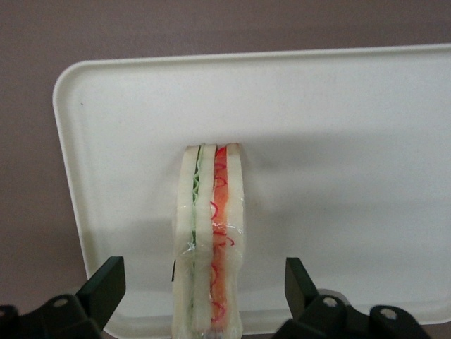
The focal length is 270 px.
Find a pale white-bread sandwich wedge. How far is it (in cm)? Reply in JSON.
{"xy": [209, 239], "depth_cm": 17.0}
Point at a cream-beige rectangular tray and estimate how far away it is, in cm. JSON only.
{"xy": [337, 141], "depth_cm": 23.9}
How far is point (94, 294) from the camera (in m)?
0.11
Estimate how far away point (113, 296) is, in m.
0.13
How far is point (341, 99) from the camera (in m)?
0.23
